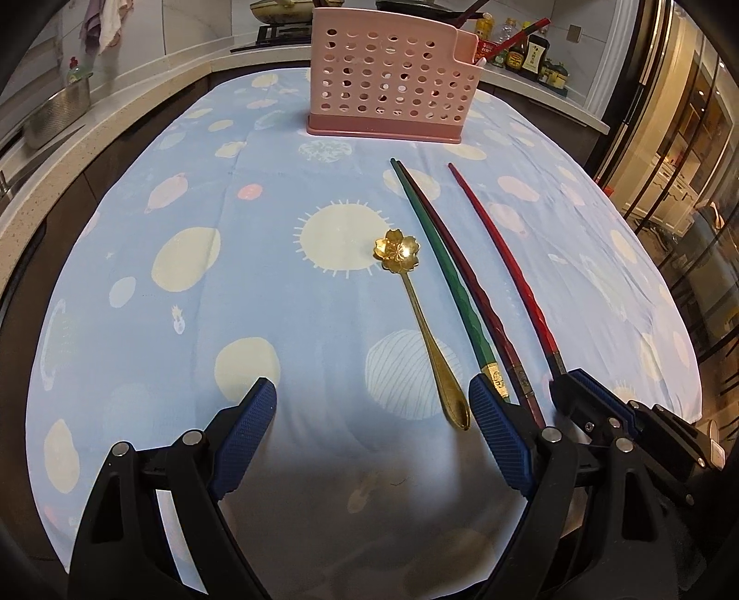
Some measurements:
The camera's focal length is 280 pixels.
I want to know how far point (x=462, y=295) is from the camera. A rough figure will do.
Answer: about 16 cm
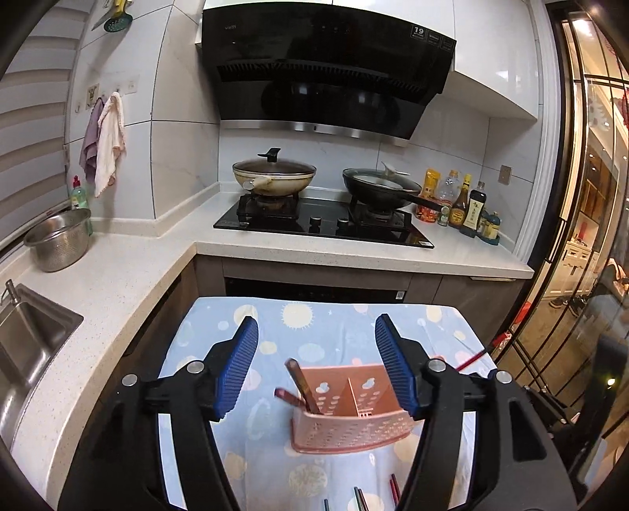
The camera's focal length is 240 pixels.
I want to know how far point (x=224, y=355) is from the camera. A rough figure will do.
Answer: about 8 cm
